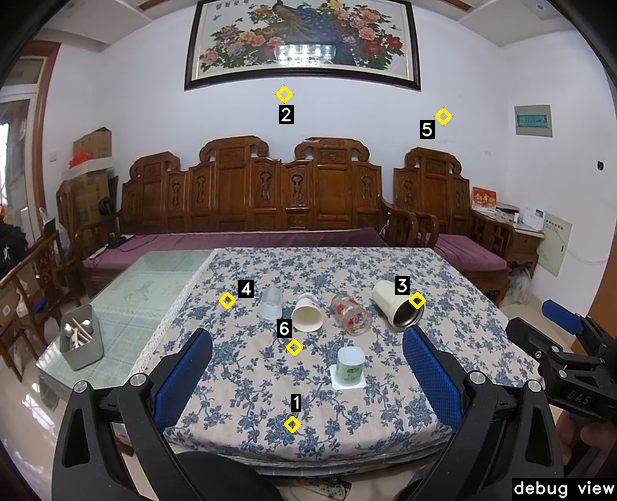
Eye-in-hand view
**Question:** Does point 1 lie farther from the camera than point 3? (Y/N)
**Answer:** N

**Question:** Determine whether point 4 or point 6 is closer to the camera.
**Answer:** point 6

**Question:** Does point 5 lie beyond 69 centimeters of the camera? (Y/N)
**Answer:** Y

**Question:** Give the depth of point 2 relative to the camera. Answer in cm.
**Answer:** 138.0

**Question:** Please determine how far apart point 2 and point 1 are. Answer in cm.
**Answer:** 180.6

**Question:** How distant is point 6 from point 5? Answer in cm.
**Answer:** 197.3

